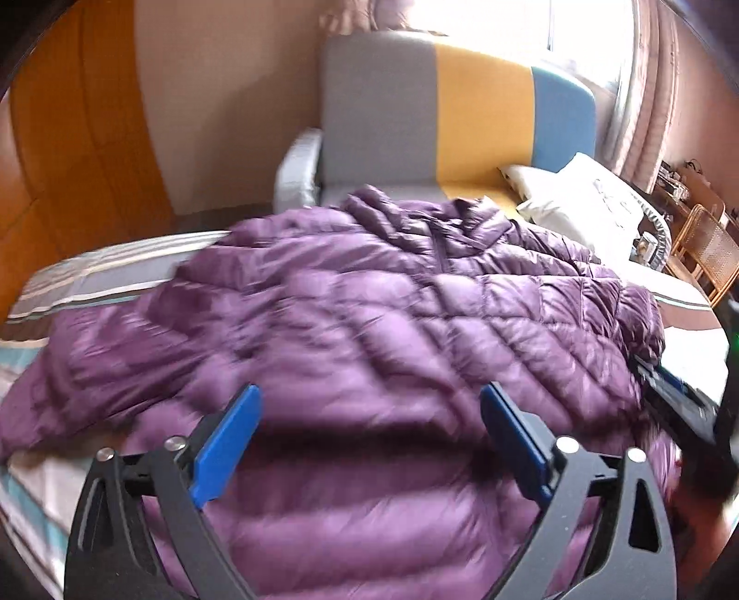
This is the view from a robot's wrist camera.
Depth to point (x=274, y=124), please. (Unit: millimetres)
965 millimetres
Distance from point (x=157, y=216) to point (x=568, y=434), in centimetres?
169.3 centimetres
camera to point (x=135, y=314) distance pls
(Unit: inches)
7.4 inches
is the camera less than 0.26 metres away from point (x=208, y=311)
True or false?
true
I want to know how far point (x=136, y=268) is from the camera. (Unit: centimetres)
28.1 centimetres
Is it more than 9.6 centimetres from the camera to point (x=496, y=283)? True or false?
true
